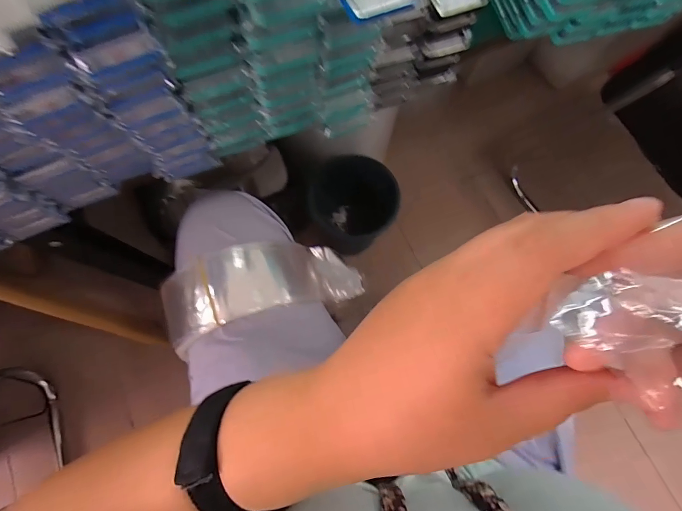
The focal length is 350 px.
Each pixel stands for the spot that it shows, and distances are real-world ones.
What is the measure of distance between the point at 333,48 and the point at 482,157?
2.797ft

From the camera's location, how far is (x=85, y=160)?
1.081 feet

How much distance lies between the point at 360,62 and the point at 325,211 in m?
0.686

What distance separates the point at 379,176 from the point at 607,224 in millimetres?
838

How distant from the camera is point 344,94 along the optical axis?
1.218 ft

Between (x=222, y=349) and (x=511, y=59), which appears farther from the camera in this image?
(x=511, y=59)

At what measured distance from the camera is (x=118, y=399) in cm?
102.0

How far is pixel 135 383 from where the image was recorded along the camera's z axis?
3.424 feet

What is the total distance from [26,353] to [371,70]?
1420 mm

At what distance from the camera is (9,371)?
855 mm

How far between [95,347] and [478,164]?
1.222m

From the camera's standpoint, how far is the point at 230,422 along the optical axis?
170 millimetres

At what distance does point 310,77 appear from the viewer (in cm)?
33.0

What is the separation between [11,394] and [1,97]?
3.153 ft

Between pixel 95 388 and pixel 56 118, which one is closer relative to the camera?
pixel 56 118

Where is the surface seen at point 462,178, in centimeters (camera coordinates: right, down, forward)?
(36.4, -23.1, 105.2)

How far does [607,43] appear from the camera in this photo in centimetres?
96.4

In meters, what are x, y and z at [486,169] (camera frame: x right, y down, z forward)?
(0.431, -0.255, 1.037)

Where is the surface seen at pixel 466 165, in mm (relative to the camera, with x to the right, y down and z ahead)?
(374, -270, 1049)

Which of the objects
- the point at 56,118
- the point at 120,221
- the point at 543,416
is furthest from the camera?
the point at 120,221

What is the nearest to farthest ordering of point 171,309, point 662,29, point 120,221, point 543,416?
point 543,416, point 171,309, point 120,221, point 662,29

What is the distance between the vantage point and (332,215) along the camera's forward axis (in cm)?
105.4

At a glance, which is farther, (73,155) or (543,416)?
(73,155)
